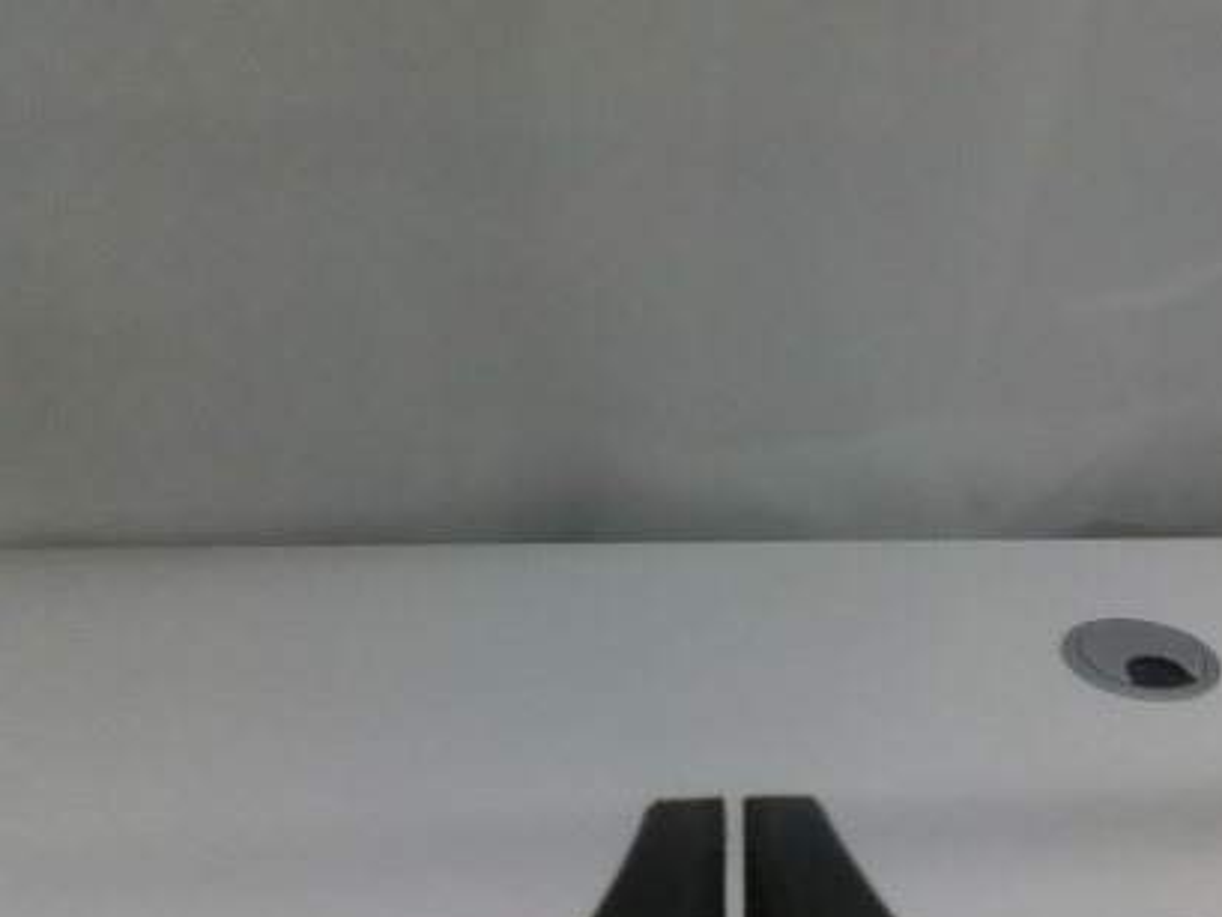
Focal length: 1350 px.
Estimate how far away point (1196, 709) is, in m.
0.485
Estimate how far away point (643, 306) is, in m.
0.571
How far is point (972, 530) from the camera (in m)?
0.649
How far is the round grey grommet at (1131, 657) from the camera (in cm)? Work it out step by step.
Real size ≈ 5.8 cm
Edge pixels: (1062, 646), (1221, 673)
Apparent size = √((1221 − 1062)² + (673 − 646)²) = 161 px
Depth = focal length × real size ÷ apparent size = 1350 × 5.8 ÷ 161 = 48.6 cm
